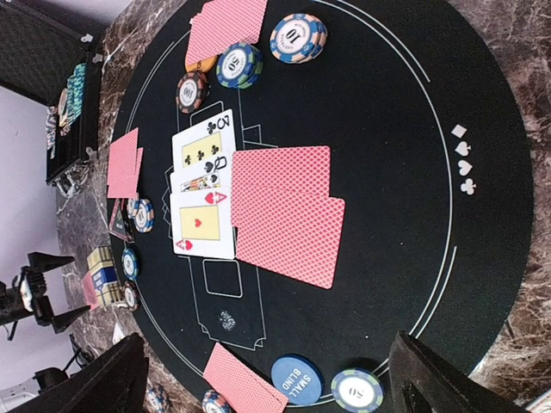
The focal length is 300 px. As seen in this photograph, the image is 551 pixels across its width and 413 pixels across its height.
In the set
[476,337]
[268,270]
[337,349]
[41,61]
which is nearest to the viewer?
[476,337]

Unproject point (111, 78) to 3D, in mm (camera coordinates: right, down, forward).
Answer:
(-256, -211, 407)

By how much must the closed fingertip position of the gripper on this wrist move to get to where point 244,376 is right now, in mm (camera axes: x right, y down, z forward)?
(-22, 106, 151)

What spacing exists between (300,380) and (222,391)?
0.349 ft

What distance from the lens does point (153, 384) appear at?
0.365 m

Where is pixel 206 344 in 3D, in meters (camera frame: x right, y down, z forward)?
(-0.064, 0.142, 0.279)

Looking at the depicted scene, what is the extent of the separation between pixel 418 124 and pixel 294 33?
0.107 m

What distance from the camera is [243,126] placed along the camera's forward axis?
0.781ft

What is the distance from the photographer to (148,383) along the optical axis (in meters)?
0.377

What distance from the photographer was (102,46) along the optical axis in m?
0.440

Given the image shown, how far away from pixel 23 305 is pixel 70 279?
0.813 ft

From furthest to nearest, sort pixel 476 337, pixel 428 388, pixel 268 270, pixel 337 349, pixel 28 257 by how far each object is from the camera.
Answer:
pixel 28 257, pixel 268 270, pixel 337 349, pixel 476 337, pixel 428 388

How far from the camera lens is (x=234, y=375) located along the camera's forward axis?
0.253m

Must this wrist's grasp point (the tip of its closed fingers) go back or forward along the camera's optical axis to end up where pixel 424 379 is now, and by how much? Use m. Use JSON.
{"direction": "back", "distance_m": 0.025}

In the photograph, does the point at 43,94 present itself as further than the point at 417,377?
Yes

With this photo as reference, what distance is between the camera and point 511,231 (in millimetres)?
126

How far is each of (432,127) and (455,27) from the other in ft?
0.233

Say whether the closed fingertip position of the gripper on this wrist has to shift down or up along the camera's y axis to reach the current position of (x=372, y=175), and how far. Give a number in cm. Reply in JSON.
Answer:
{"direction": "up", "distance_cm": 7.1}

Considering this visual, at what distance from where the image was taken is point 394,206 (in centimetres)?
16.9

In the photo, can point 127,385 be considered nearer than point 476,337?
Yes

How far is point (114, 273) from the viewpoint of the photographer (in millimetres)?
402

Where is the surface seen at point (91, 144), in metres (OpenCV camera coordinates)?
(-0.292, -0.103, 0.422)

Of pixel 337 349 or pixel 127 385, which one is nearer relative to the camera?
pixel 127 385

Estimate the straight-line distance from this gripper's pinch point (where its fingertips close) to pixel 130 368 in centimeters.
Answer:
4.8

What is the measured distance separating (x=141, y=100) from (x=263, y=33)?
196mm

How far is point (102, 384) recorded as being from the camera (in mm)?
64

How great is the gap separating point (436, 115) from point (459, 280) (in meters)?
0.099
